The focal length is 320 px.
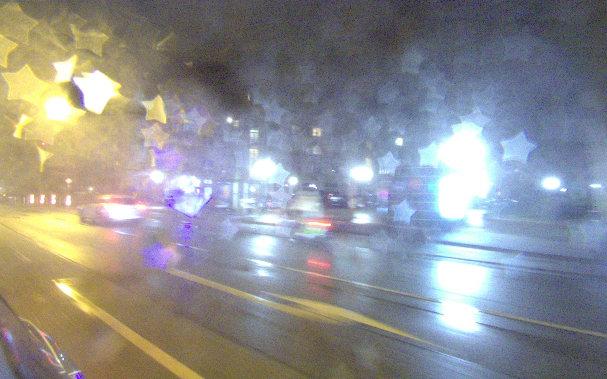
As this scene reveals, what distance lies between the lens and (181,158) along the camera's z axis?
143 feet

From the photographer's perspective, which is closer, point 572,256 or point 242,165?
point 572,256

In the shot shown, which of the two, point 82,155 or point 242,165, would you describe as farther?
point 82,155

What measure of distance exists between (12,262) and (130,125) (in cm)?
4750

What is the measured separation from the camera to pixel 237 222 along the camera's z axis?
1992cm

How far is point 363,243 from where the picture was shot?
11339 millimetres

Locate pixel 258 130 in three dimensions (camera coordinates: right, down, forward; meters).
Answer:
(-6.27, -8.64, 48.57)

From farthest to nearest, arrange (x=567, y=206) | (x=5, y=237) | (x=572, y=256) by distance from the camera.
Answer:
(x=567, y=206) → (x=5, y=237) → (x=572, y=256)

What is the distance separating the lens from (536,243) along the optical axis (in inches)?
391

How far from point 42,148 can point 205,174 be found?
31087 millimetres

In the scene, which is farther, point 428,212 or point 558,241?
point 428,212

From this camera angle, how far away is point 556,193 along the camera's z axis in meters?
21.9

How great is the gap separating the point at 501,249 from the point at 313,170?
142 ft

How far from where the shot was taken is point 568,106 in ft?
53.0

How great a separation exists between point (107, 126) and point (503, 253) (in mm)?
64335

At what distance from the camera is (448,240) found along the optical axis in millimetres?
11145

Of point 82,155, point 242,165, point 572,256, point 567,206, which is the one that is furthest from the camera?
point 82,155

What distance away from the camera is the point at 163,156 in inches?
1839

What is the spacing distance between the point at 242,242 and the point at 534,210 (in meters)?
19.1

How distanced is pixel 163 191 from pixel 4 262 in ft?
141

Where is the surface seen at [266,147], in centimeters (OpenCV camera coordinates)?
(-503, -609, 4890)

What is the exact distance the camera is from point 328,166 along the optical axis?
176 feet

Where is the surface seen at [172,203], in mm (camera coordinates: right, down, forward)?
(-14648, 1720, 36545)
